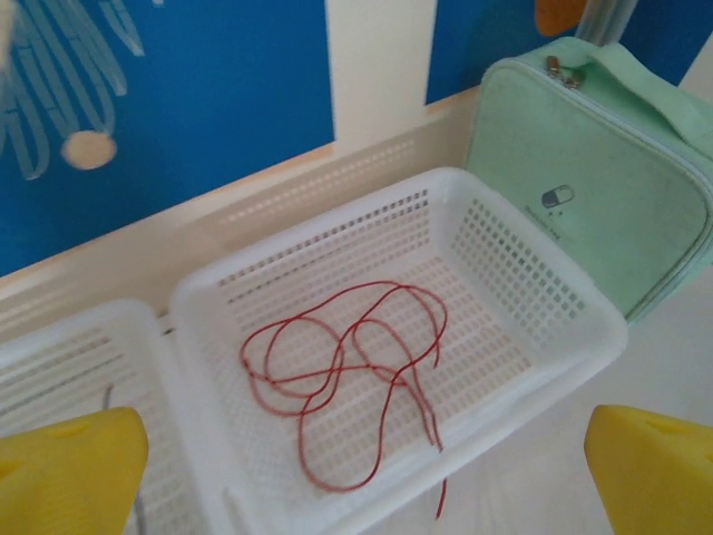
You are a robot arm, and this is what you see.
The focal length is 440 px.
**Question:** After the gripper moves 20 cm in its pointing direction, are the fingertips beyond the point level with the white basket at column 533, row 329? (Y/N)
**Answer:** N

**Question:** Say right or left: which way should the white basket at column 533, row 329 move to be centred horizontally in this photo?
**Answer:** left

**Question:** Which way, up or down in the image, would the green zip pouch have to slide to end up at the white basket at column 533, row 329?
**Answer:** down

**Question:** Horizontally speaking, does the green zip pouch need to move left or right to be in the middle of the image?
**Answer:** left

